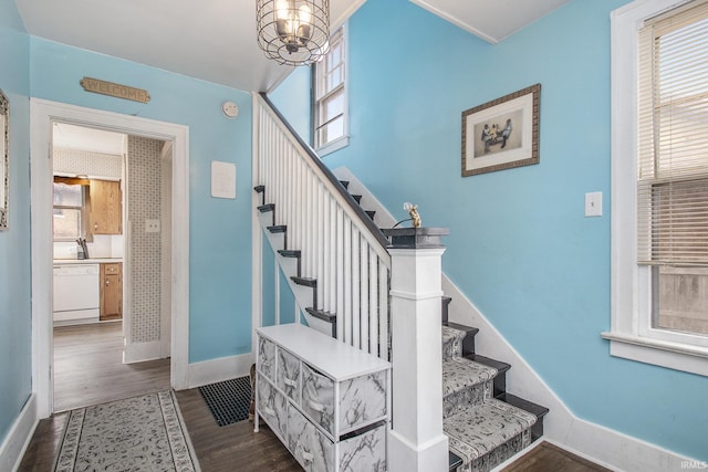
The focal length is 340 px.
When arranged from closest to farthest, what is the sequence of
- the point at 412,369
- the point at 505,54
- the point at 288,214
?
1. the point at 412,369
2. the point at 505,54
3. the point at 288,214

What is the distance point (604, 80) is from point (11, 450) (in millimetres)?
3562

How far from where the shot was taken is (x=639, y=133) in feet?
5.37

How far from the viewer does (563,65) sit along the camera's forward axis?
1.91 metres

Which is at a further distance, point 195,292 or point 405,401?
point 195,292

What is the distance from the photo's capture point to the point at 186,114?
9.43 feet

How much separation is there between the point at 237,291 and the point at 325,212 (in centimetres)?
151

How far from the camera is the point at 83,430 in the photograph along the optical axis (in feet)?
7.00

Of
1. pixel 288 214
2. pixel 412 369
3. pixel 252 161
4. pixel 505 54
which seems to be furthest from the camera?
pixel 252 161

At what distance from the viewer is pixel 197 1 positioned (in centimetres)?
199

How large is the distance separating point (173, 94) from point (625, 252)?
3.27m

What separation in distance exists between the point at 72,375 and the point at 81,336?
1662mm

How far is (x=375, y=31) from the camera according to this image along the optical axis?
10.8 feet

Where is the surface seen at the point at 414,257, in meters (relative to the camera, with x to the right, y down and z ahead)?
(0.25, 0.09, 1.44)

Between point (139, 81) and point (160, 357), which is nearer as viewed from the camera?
point (139, 81)

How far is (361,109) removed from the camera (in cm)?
346

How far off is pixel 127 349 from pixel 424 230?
344 centimetres

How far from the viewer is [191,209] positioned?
2.89 metres

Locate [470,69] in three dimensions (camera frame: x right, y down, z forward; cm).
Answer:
(81, -116, 238)

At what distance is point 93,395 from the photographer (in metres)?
2.65

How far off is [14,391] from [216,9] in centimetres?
247

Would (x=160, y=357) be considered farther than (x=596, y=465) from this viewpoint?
Yes

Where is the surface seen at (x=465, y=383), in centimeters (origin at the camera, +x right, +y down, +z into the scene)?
(61, 81, 189)
